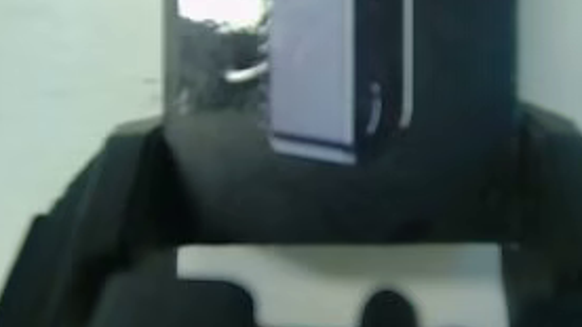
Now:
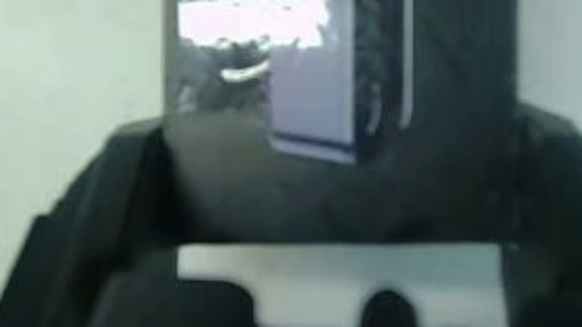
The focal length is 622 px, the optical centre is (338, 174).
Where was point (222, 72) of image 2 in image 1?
moved
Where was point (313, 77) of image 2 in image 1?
moved
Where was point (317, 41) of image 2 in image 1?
moved
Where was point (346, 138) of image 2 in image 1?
moved
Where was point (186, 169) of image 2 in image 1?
moved
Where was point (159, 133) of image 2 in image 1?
on the gripper
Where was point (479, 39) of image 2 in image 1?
moved
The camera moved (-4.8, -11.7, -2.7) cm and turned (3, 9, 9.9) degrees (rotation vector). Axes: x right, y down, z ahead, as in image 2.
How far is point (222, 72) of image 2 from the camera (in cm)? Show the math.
Same point in image 1: it moved, so can't triangulate
Depth ≈ 10.0 cm
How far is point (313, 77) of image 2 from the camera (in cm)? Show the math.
Same point in image 1: it moved, so can't triangulate
Depth ≈ 9.7 cm
